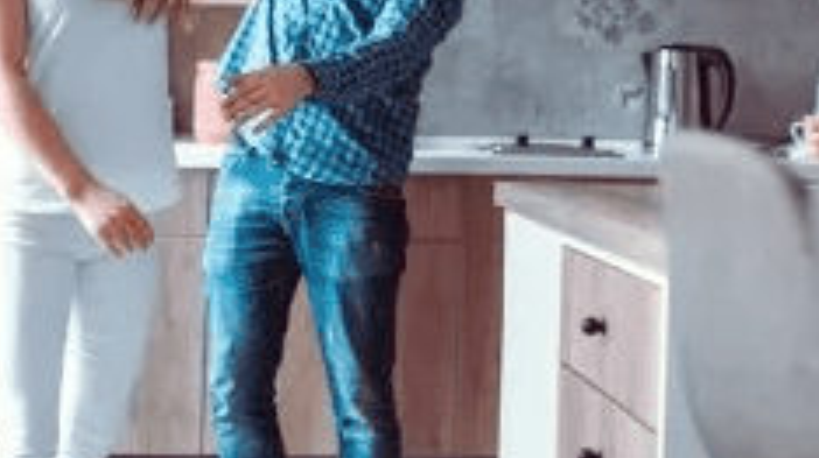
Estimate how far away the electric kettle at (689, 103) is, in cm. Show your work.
Edge pixels: (655, 46), (655, 151)
Real size ≈ 25.3 cm
Size in pixels = 151 - 46 = 105 px
Focal length ≈ 2010 px
Depth = focal length · real size / size in pixels = 2010 · 25.3 / 105 = 484.3 cm
